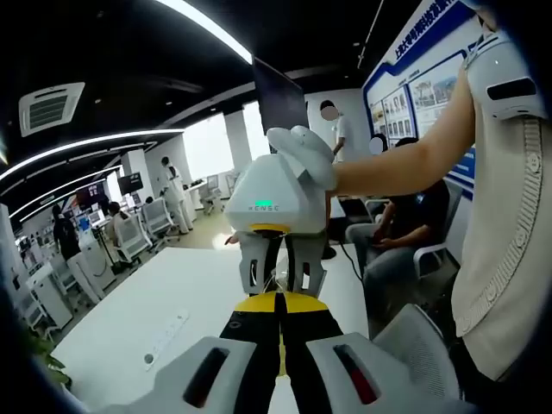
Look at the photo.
(1) Does point column 139, row 249 fall at a range of less than 420 centimeters from the camera? Answer yes or no.
Solution: yes
(2) Range to point column 387, row 232, in centimetres? A rough figure will do.
Solution: approx. 106 centimeters
(3) How much farther away does point column 161, row 254 sit than the white table at column 155, row 302, in centimetres? A rough figure will do.
Solution: approx. 44 centimeters
(4) I want the depth gap: how far behind point column 359, row 250 is point column 132, row 210, in centimetres? A rough figure will do.
Solution: approx. 145 centimeters
